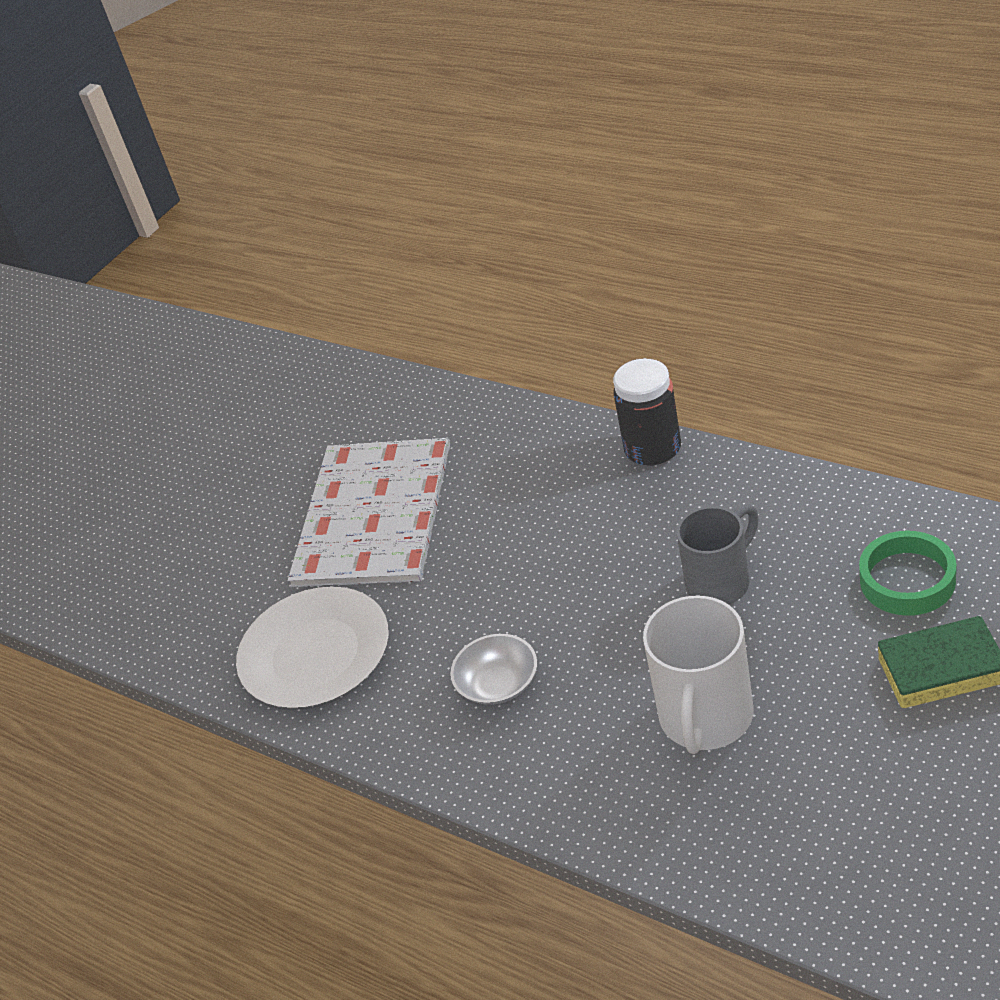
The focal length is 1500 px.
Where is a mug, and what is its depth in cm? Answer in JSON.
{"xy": [702, 693], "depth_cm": 134.5}
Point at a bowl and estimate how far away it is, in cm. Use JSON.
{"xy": [494, 668], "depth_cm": 151.9}
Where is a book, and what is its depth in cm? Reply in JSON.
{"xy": [371, 514], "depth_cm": 171.0}
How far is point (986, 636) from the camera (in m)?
1.401
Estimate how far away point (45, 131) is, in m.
3.404
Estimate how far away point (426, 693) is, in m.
1.518
